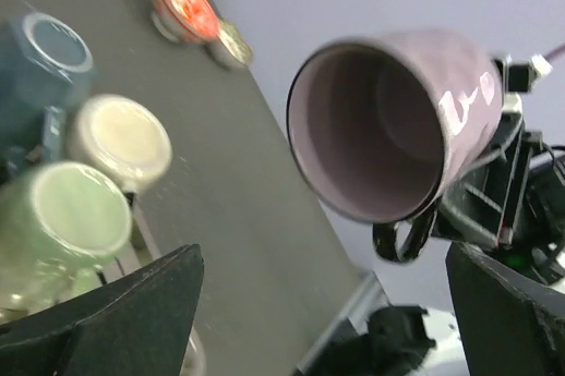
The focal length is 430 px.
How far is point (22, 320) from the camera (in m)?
0.084
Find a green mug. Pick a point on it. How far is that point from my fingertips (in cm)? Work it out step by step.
Where the fingertips would meet: at (322, 254), depth ~ 14.9 cm
Green mug: at (58, 222), depth ~ 27.2 cm
Ahead = object depth - fingertip depth = 27.2 - 14.9 = 12.3 cm
Right of the fingertips ~ -16.9 cm
Down from the fingertips ~ -0.4 cm
Straight-line distance = sqrt(ahead**2 + right**2 + down**2) = sqrt(12.3**2 + (-16.9)**2 + (-0.4)**2) = 20.9 cm
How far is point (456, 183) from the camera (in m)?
0.261
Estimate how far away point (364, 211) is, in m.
0.219
